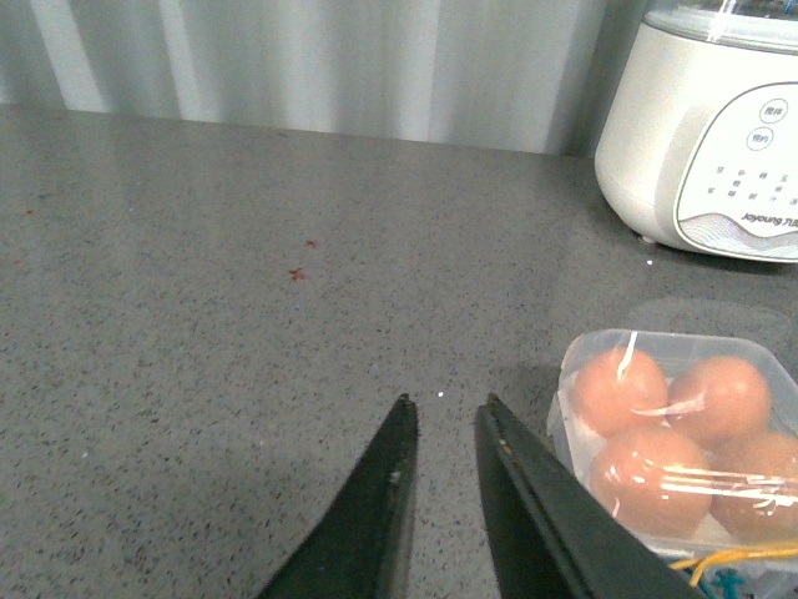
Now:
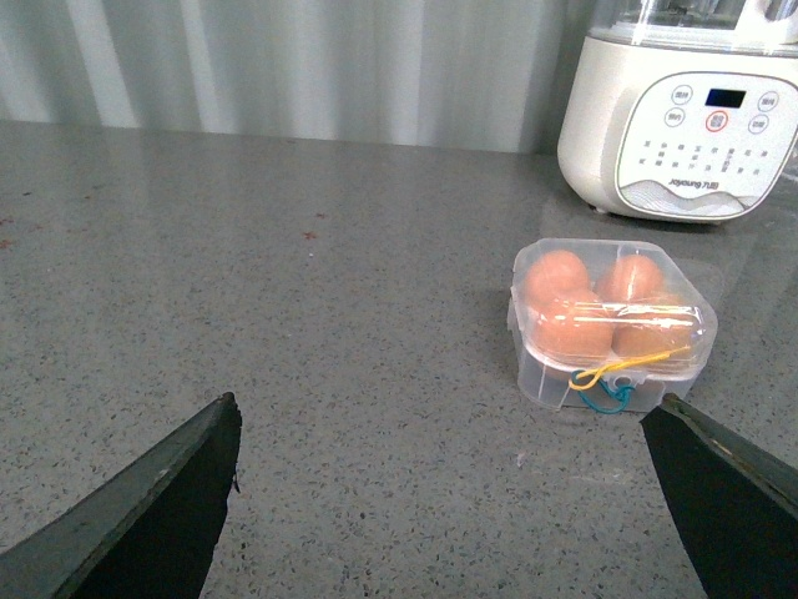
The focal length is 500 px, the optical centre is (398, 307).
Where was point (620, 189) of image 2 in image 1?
[679, 222]
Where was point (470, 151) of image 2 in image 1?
[488, 150]
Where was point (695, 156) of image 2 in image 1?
[779, 187]
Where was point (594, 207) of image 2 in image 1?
[639, 235]
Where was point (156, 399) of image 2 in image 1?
[64, 568]
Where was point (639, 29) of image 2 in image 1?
[719, 20]
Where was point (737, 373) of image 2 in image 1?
out of view
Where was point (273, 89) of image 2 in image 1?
[262, 72]
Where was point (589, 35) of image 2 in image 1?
[646, 22]
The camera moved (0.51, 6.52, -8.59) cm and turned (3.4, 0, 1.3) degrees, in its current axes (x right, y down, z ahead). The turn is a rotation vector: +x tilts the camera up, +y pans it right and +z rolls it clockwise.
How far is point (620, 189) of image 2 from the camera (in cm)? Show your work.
In image 1: (679, 222)
Lens distortion: small
With the camera's turn undone = (679, 222) rotated by (-3.4, 0, -1.3) degrees = (675, 246)
Shift in y = 246 - 189 = 57 px
Pixels from centre = 246 - 307 = -61 px
Depth = (focal length × move down - pixels from centre × move ahead) / shift = (500 × 6.52 - (-61) × (-8.59)) / 57 = (3260 - 523.99) / 57 = 2736.01 / 57 = 48.0 cm
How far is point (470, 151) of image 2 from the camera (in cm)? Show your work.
In image 1: (488, 150)
Lens distortion: small
With the camera's turn undone = (488, 150) rotated by (-3.4, 0, -1.3) degrees = (483, 180)
Shift in y = 180 - 151 = 29 px
Pixels from centre = 180 - 307 = -127 px
Depth = (focal length × move down - pixels from centre × move ahead) / shift = (500 × 6.52 - (-127) × (-8.59)) / 29 = (3260 - 1090.93) / 29 = 2169.07 / 29 = 74.8 cm
